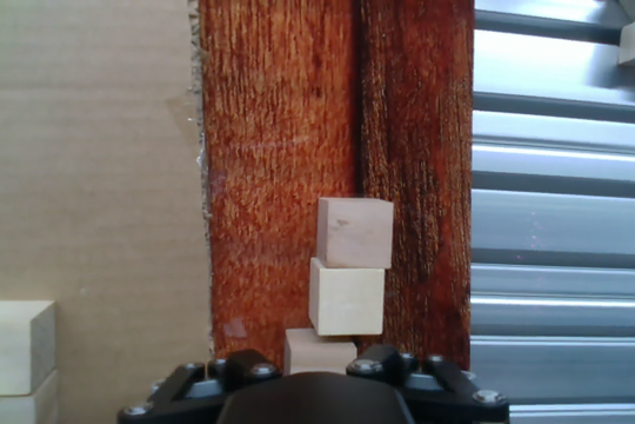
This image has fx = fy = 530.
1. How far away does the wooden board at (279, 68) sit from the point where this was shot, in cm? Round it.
25 cm
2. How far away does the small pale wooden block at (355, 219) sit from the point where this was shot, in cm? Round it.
23 cm
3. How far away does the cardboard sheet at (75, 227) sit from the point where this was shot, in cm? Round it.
24 cm
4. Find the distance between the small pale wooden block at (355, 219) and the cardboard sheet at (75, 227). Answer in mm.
124 mm
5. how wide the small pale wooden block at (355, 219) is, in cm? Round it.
3 cm
